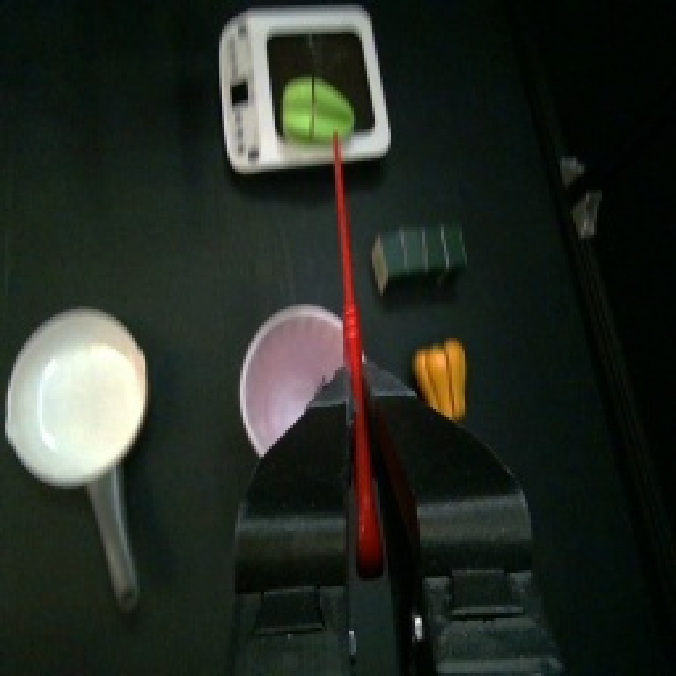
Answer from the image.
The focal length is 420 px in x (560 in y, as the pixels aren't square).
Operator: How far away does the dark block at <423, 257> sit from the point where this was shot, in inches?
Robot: about 16.4 in
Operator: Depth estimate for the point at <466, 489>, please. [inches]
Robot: about 3.0 in
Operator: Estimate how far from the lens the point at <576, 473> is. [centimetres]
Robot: about 44.5 cm
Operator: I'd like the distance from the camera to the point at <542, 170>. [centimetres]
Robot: about 49.4 cm
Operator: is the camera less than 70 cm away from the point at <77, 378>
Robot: yes
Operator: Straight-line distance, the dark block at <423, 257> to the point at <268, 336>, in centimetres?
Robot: about 17.0 cm
